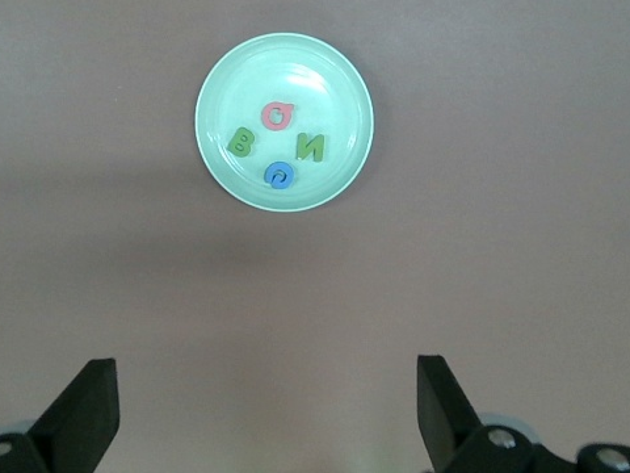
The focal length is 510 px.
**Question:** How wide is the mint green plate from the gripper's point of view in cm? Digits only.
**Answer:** 19.7

